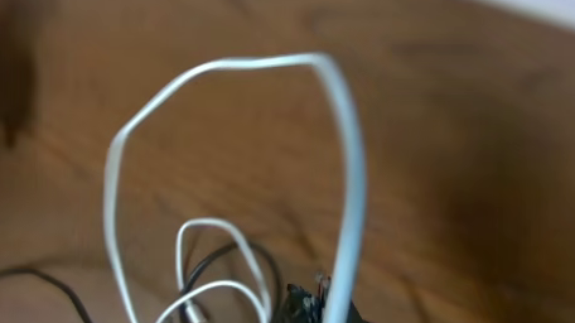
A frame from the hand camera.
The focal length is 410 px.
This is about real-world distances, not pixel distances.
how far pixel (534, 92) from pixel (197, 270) ~371 mm
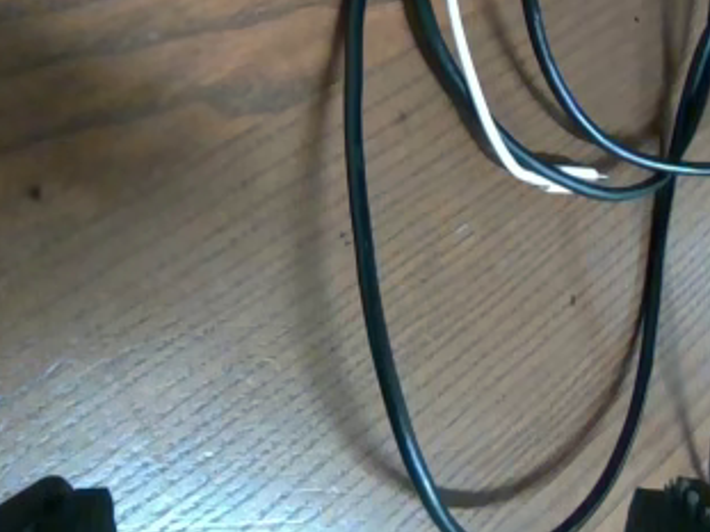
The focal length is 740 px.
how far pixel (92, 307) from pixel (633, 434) ~174 mm
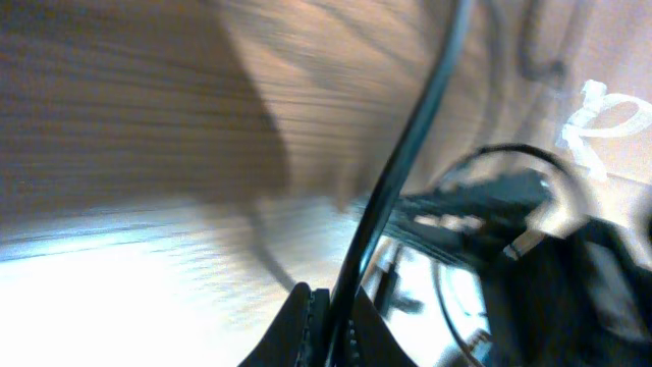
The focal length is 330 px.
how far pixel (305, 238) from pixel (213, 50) ~83 mm
